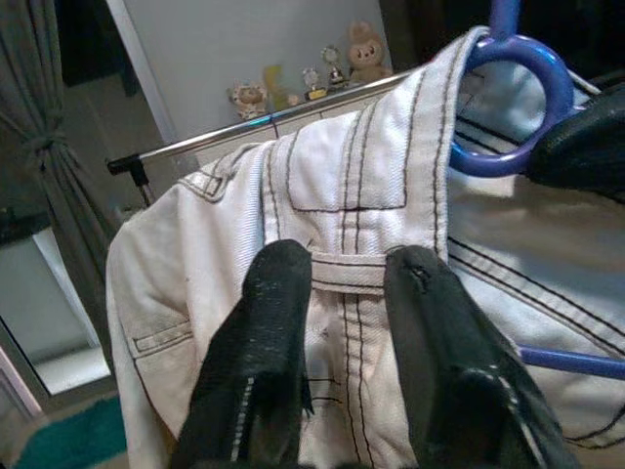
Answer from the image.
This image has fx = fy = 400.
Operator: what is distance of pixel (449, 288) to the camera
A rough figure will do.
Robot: about 7 centimetres
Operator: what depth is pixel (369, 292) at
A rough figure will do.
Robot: about 12 centimetres
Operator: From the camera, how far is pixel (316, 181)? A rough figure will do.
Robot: about 14 centimetres
